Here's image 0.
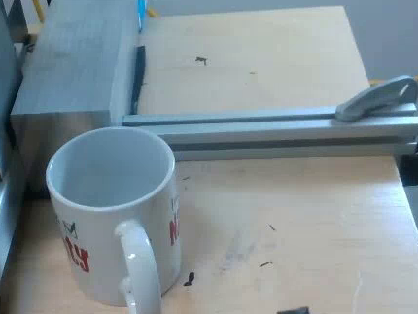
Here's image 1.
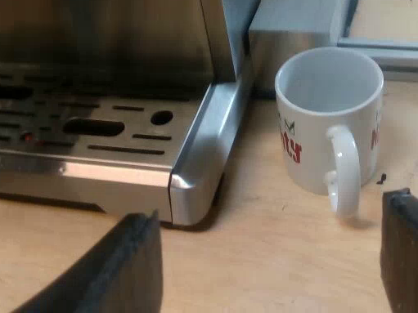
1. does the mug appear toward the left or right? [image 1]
right
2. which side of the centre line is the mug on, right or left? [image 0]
left
